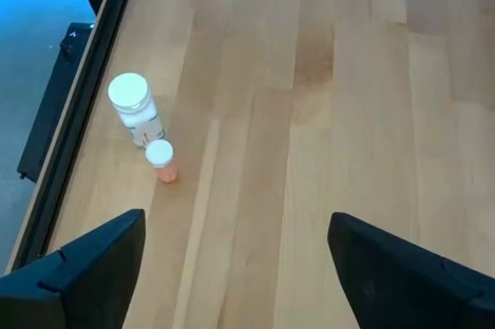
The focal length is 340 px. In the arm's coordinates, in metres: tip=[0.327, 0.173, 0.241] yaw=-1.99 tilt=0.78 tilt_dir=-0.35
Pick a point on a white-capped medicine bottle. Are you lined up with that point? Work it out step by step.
White-capped medicine bottle: at (132, 103)
Where the gripper would land if lowered straight down: (235, 291)
Offset right in the image ≈ -0.093 m
Offset up in the image ≈ 0.162 m
Image right, in the arm's axes = (cos(yaw), sin(yaw)) = (cos(-1.99), sin(-1.99)) = (-0.407, -0.913)
Image up, in the arm's axes = (-sin(yaw), cos(yaw)) = (0.913, -0.407)
Move = offset right × image right + offset up × image up = -0.093 × (-0.407, -0.913) + 0.162 × (0.913, -0.407) = (0.186, 0.019) m
New position = tip + move = (0.327, 0.173) + (0.186, 0.019) = (0.513, 0.192) m
Length of the move = √(0.186² + 0.019²) = 0.187 m
Lined up (within 0.02 m)? 0.187 ≥ 0.02, so no
